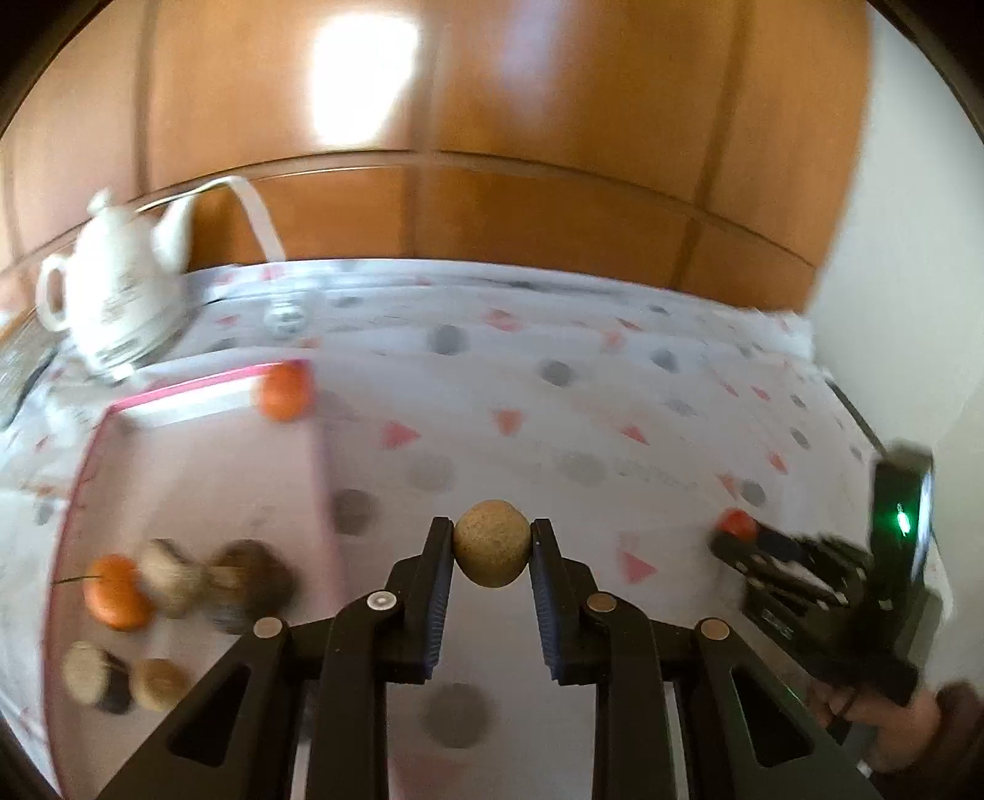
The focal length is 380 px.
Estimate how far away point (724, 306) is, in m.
0.507
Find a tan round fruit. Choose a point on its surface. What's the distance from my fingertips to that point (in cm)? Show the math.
Where the fingertips would meet: pixel (487, 527), depth: about 13.1 cm
Tan round fruit: pixel (491, 554), depth: about 10.7 cm
Ahead = object depth - fingertip depth = 10.7 - 13.1 = -2.4 cm
Right of the fingertips: about 0.1 cm
Down from the fingertips: about 0.2 cm
Total distance = sqrt(ahead^2 + right^2 + down^2) = sqrt((-2.4)^2 + 0.1^2 + 0.2^2) = 2.4 cm
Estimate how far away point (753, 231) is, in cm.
43.0
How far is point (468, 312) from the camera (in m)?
0.374
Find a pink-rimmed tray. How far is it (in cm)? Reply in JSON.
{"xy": [185, 391], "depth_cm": 20.9}
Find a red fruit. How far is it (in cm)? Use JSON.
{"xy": [738, 524], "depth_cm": 21.1}
